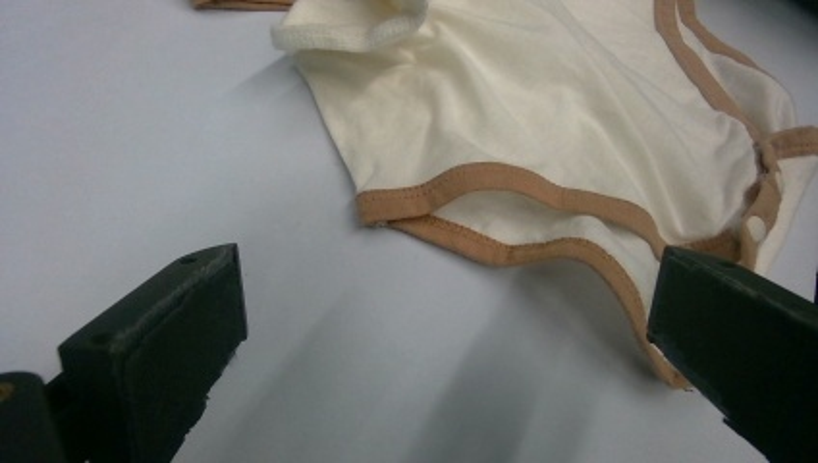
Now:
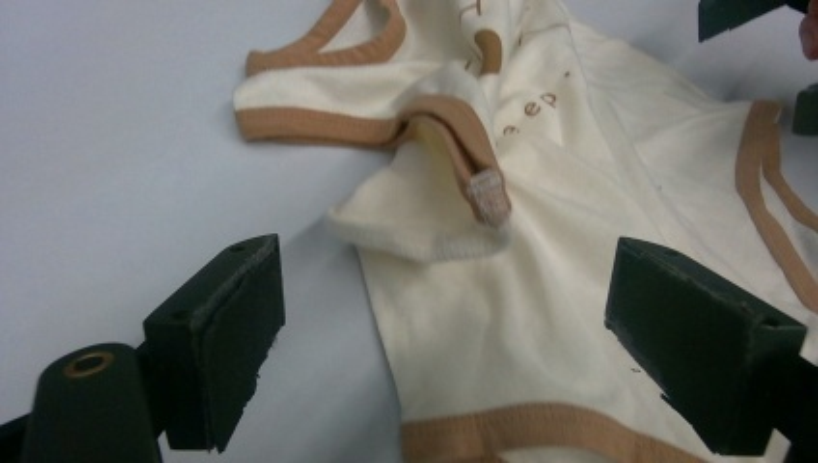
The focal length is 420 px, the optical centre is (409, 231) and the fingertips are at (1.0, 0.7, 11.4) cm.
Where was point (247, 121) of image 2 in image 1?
out of view
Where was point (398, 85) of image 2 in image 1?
out of view
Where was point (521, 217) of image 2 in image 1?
[453, 41]
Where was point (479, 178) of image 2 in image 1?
out of view
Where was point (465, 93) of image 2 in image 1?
out of view
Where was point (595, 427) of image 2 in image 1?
[523, 176]
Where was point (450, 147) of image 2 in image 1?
out of view
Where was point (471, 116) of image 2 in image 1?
out of view
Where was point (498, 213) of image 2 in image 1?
[422, 6]
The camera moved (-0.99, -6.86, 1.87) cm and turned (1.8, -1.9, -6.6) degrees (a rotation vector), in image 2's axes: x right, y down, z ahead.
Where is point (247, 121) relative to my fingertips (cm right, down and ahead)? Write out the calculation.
Match in image 1: out of view, so can't triangulate
Depth ≈ 17.2 cm
Right of the camera = (x - centre x) · depth / focal length = (247 - 409) · 17.2 / 420 = -6.6 cm
Down from the camera = (y - centre y) · depth / focal length = (121 - 231) · 17.2 / 420 = -4.5 cm
From the fingertips = (right, down, depth) - fingertips = (-6.6, -4.5, 17.2) - (1.0, 0.7, 11.4) = (-7.6, -5.2, 5.8) cm
Between the fingers? no
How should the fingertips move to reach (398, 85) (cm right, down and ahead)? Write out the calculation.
Match in image 1: out of view, so can't triangulate
Depth ≈ 19.8 cm
Right of the camera = (x - centre x) · depth / focal length = (398 - 409) · 19.8 / 420 = -0.5 cm
Down from the camera = (y - centre y) · depth / focal length = (85 - 231) · 19.8 / 420 = -6.9 cm
From the fingertips = (right, down, depth) - fingertips = (-0.5, -6.9, 19.8) - (1.0, 0.7, 11.4) = (-1.5, -7.6, 8.4) cm
Between the fingers? no
